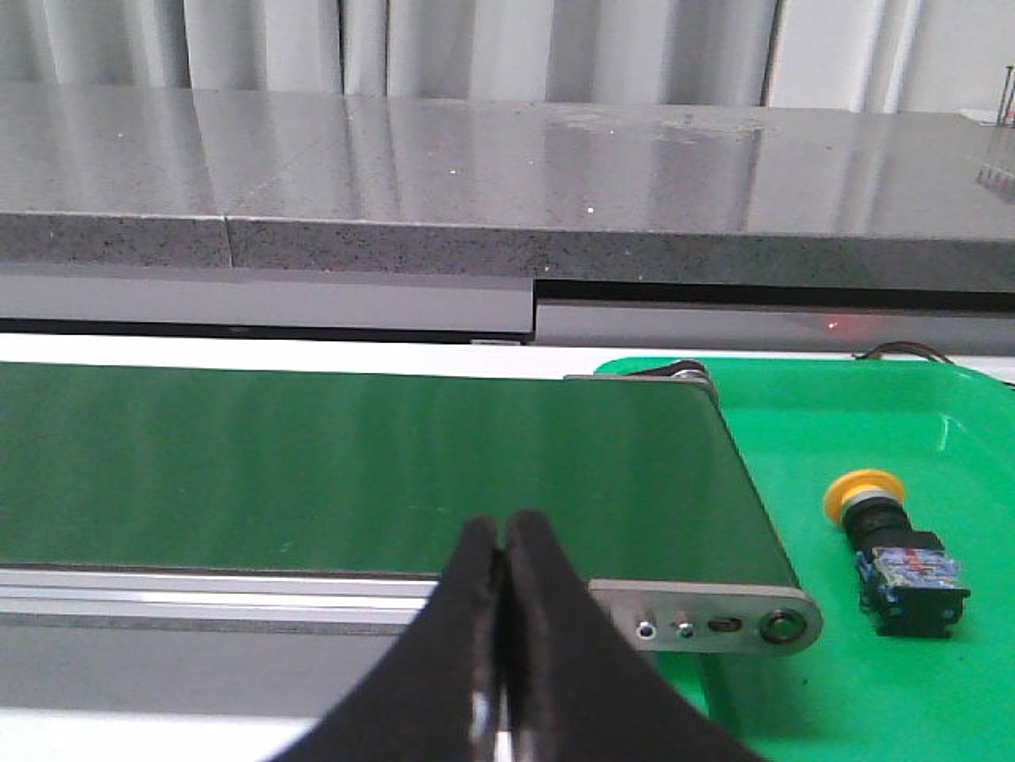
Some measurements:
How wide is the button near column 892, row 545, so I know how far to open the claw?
3.8 cm.
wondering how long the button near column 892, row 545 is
8.2 cm.
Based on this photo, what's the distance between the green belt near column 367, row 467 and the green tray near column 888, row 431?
34.6 cm.
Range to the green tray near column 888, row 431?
49.8 cm.
